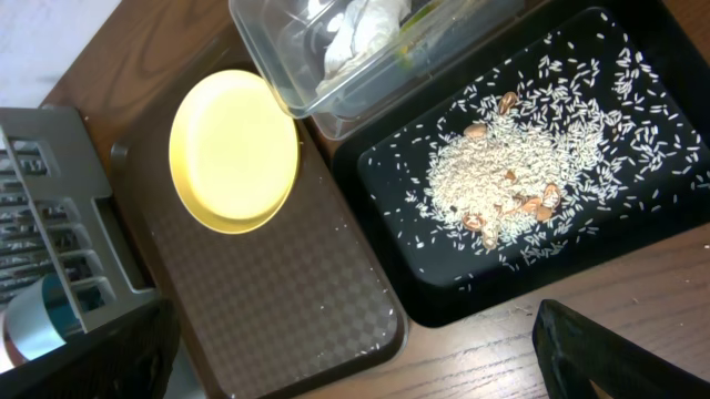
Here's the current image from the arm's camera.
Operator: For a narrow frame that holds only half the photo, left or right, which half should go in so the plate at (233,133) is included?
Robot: Left.
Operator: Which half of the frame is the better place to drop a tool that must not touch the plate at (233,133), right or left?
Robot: Right.
